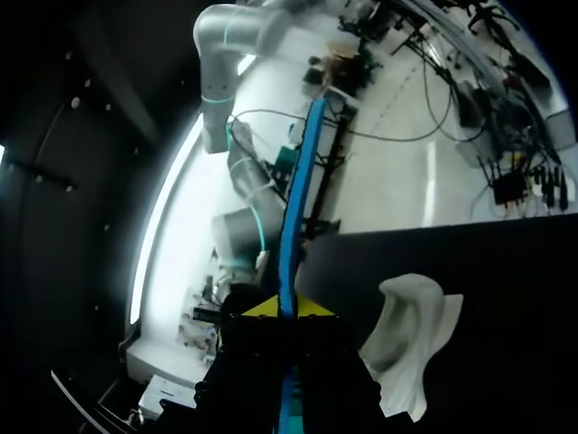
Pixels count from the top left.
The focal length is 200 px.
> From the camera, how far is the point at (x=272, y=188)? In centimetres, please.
The depth is 44.0 centimetres.
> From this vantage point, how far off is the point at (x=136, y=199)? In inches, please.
Roughly 99.6 inches.
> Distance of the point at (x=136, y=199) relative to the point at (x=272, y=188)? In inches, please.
That's roughly 129.8 inches.
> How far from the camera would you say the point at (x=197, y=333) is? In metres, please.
It's roughly 2.682 metres from the lens.
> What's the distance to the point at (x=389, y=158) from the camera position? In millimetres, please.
The camera is 1784 millimetres from the point at (x=389, y=158).
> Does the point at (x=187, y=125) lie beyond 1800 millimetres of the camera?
yes
